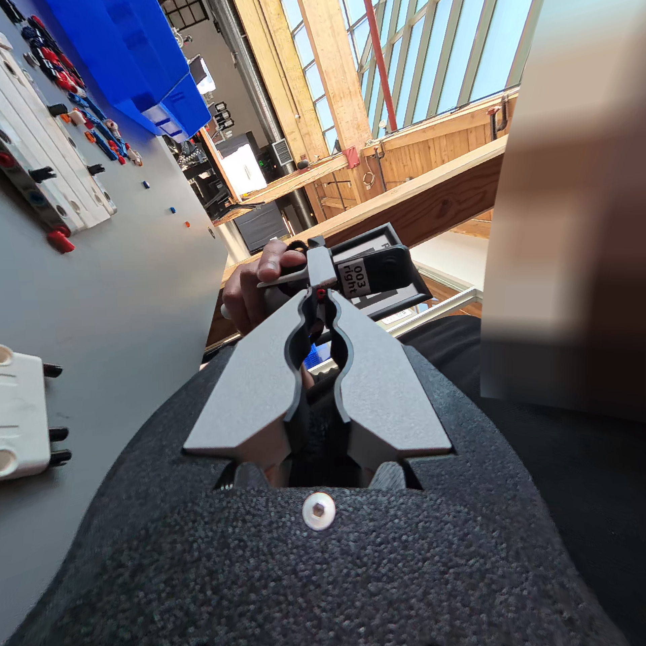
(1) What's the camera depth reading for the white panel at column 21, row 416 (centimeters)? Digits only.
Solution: 8.2
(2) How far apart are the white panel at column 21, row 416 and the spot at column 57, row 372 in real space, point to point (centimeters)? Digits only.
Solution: 2.3
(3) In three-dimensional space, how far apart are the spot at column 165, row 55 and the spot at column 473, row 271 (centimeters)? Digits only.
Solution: 331.6
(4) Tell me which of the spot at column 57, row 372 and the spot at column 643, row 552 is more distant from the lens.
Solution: spot at column 643, row 552
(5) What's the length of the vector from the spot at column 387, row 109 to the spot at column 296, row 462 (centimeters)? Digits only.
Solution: 570.7
